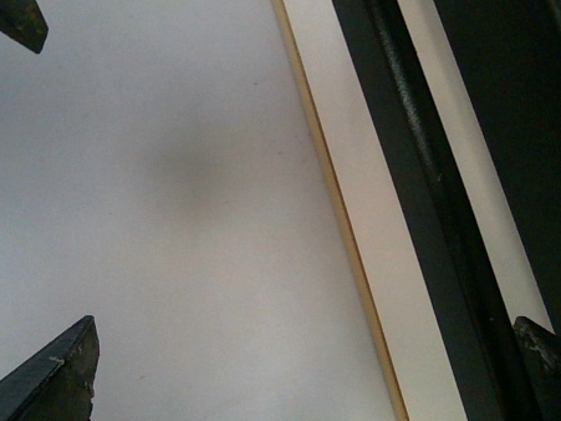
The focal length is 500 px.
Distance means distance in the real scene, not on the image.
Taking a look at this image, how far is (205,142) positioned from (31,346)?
0.127 metres

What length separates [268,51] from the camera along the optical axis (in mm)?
274

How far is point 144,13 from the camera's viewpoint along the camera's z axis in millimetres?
263

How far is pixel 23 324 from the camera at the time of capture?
0.214m

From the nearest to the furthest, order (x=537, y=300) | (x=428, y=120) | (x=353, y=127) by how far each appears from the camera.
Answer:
(x=428, y=120), (x=537, y=300), (x=353, y=127)

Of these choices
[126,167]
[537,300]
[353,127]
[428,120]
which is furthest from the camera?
[126,167]

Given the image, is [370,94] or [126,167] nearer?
[370,94]

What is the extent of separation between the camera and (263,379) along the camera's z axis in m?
0.233

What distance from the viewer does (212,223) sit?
0.803 feet

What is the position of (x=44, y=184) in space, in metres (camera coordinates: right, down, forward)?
(-0.113, -0.012, 0.230)

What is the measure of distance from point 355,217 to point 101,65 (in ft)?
0.492

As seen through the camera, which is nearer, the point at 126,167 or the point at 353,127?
the point at 353,127

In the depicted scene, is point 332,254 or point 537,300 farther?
point 332,254

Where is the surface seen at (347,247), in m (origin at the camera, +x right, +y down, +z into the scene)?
(0.034, 0.019, 0.254)

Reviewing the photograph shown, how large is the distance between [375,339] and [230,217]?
9.3 cm

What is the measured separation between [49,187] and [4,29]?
10.1 cm

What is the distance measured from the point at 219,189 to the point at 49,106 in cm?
9.4

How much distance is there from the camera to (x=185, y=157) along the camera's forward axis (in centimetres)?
25.0

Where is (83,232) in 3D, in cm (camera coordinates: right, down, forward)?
(-9.3, 1.0, 23.0)

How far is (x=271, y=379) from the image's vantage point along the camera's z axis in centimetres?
23.4

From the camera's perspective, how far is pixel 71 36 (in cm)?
25.1

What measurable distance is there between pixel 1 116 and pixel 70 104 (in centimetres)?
3.3

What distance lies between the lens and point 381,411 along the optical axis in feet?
0.791
